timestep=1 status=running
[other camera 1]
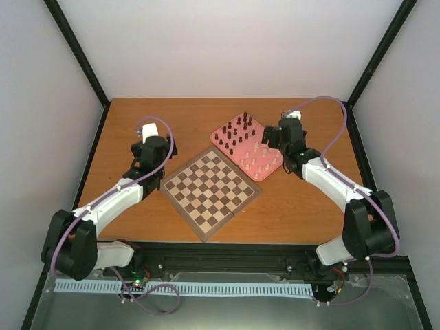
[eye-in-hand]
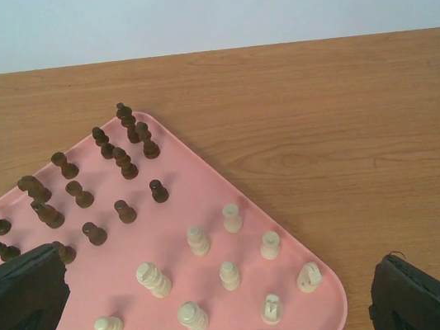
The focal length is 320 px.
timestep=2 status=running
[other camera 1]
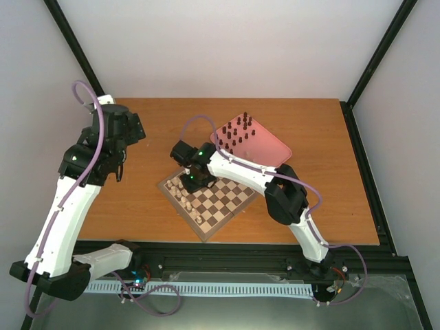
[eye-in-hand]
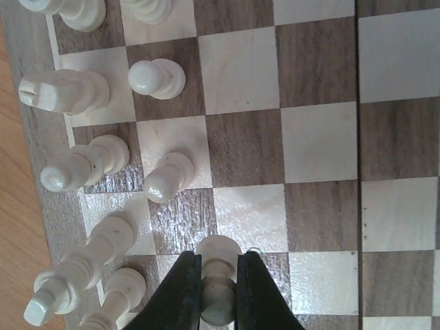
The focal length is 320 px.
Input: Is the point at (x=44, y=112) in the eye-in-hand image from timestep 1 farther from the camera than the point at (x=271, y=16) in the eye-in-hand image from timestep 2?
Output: Yes.
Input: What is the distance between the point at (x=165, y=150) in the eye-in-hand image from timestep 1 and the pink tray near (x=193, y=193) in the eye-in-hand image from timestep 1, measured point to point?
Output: Approx. 6.5 cm.
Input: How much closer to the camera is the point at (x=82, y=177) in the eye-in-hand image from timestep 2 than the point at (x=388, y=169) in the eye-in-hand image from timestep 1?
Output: 21.3 cm.
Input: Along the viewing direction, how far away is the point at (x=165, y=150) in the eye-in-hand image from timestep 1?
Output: Approx. 35.6 cm.
